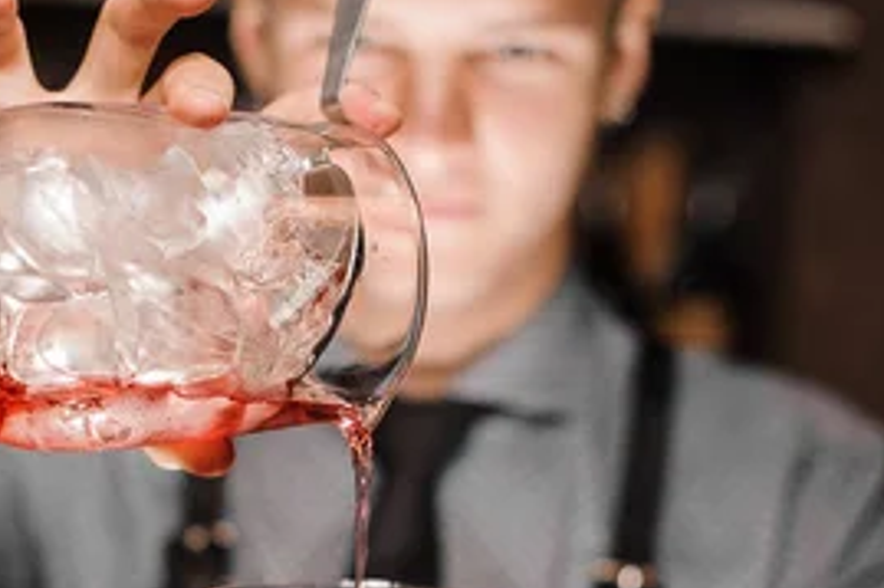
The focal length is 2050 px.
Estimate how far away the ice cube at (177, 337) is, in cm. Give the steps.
Edges: (115, 342), (242, 342)
Actual size ≈ 6.0 cm
Size in pixels = 242 − 115 = 127 px
Depth = focal length × actual size ÷ size in pixels = 2050 × 6.0 ÷ 127 = 96.9 cm
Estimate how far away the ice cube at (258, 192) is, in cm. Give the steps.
Edges: (248, 115), (248, 267)
Actual size ≈ 7.2 cm
Size in pixels = 267 − 115 = 152 px
Depth = focal length × actual size ÷ size in pixels = 2050 × 7.2 ÷ 152 = 97.1 cm
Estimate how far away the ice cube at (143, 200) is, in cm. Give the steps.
Edges: (150, 153), (149, 267)
Actual size ≈ 5.3 cm
Size in pixels = √((150 − 149)² + (267 − 153)²) = 114 px
Depth = focal length × actual size ÷ size in pixels = 2050 × 5.3 ÷ 114 = 95.3 cm
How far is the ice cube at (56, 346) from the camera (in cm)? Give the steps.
Edges: (7, 353), (117, 353)
Actual size ≈ 5.2 cm
Size in pixels = 117 − 7 = 110 px
Depth = focal length × actual size ÷ size in pixels = 2050 × 5.2 ÷ 110 = 96.9 cm
